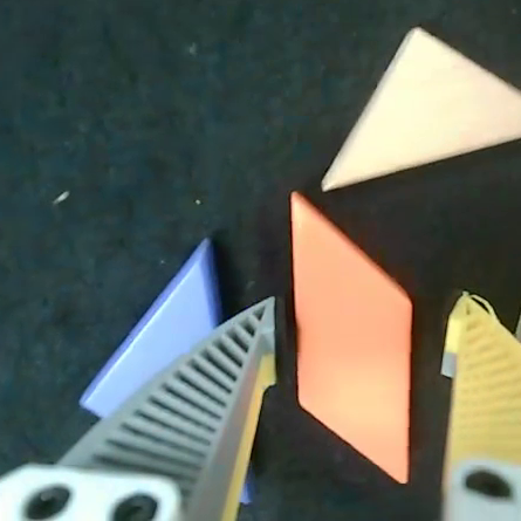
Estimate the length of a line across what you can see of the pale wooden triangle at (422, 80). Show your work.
Real size ≈ 2.6 cm
Edge pixels: (409, 32), (444, 158)
Size in pixels = √((444 − 409)² + (158 − 32)²) = 131 px
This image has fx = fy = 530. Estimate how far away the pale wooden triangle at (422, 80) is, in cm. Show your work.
Distance = focal length × real size ÷ size in pixels = 530 × 2.6 ÷ 131 = 10.5 cm
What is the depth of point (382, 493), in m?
0.138
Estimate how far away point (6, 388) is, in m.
0.128
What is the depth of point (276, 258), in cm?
11.8
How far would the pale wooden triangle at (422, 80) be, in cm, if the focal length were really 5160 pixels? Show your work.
Distance = focal length × real size ÷ size in pixels = 5160 × 2.6 ÷ 131 = 102.4 cm
